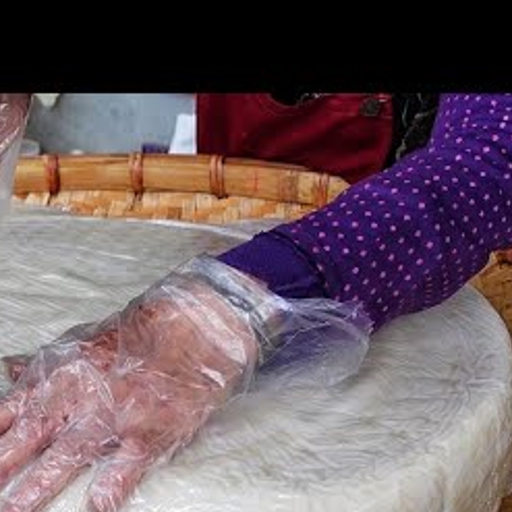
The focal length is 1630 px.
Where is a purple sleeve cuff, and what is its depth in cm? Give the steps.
Location: (278, 266)
Opposite edges: (237, 247), (326, 293)
Apparent size = √((326 − 237)² + (293 − 247)²) = 100 px
Real size ≈ 6.4 cm
Distance = focal length × real size ÷ apparent size = 1630 × 6.4 ÷ 100 = 104.3 cm
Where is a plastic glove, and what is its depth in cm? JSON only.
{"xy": [117, 394], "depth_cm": 97.6}
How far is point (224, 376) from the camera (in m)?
0.984
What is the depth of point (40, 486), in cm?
96.8
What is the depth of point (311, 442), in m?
0.998
